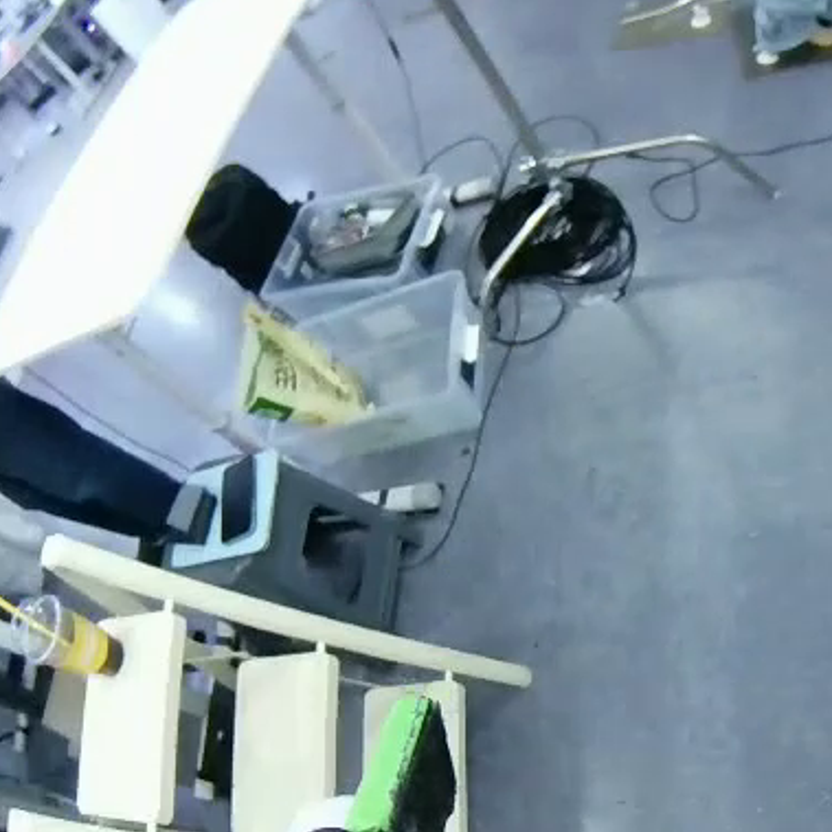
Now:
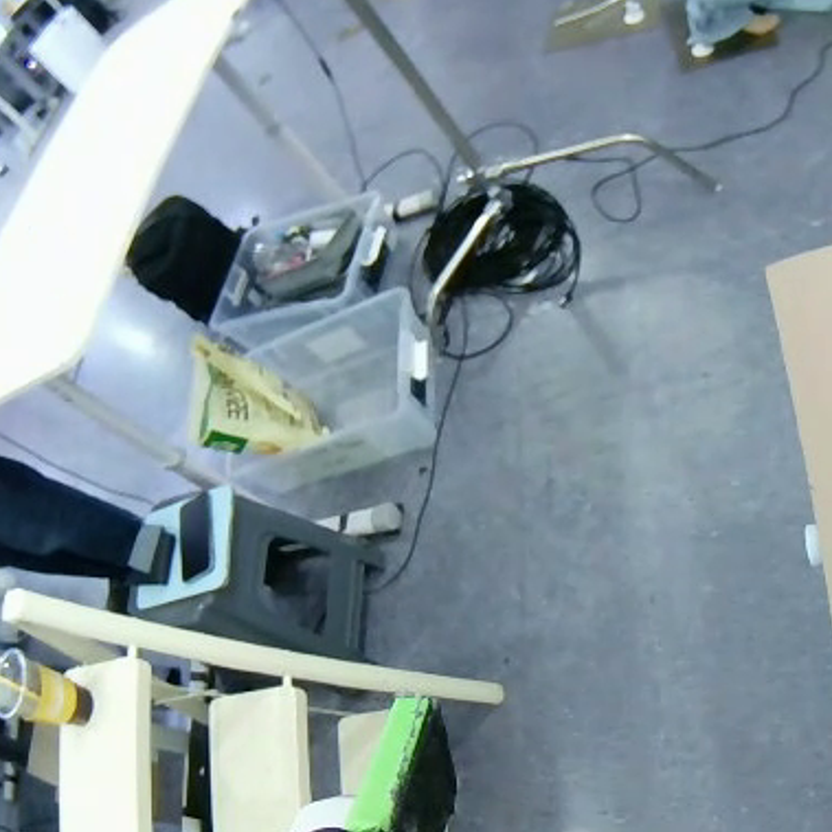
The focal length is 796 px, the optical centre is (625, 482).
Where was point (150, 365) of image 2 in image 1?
[200, 329]
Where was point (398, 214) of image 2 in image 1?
[456, 198]
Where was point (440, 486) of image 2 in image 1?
[482, 468]
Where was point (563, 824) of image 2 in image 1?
[581, 811]
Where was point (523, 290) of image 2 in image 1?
[577, 282]
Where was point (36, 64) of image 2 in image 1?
[95, 27]
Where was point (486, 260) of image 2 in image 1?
[541, 249]
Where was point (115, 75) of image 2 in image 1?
[180, 42]
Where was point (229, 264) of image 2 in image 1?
[283, 236]
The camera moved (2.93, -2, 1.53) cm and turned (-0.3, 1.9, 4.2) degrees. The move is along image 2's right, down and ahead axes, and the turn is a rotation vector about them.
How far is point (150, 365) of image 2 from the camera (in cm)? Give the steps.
Match in image 1: (200, 329)
Lens distortion: too large to triangulate
Estimated depth ~ 234.7 cm
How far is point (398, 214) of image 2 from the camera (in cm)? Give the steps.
Match in image 1: (456, 198)
Lens distortion: too large to triangulate
Estimated depth ~ 213.2 cm
